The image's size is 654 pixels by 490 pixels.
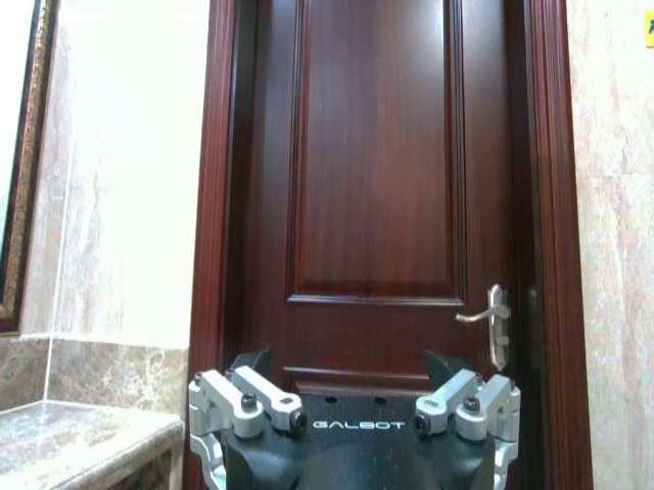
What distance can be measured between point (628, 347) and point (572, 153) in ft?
1.038

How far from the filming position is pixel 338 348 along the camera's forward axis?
0.847 meters

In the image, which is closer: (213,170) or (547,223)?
(547,223)

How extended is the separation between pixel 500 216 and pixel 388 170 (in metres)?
0.291

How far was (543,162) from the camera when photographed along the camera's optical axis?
720 millimetres

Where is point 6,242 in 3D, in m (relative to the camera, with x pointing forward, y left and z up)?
(0.741, 0.734, 0.010)

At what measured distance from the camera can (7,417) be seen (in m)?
0.710

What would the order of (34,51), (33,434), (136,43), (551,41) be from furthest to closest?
(136,43)
(34,51)
(551,41)
(33,434)

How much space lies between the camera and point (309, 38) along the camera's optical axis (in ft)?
3.161

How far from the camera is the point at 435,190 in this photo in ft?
2.814

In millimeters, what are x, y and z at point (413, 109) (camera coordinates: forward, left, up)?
(892, -218, 281)

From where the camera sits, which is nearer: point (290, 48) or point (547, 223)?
point (547, 223)

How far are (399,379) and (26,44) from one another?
1.088 metres

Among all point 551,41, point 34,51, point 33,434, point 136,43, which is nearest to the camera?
point 33,434

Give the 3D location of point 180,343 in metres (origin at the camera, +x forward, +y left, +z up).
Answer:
(0.796, 0.367, -0.172)

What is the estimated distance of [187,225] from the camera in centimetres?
84.1

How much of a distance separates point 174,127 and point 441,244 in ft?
2.423

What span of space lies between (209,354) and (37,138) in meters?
0.586

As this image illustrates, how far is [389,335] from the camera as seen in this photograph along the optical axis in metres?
0.832

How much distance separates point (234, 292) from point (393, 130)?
1.733ft

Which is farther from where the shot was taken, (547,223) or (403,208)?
(403,208)

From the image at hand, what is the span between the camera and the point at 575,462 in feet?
2.083

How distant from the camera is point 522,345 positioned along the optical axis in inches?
30.20
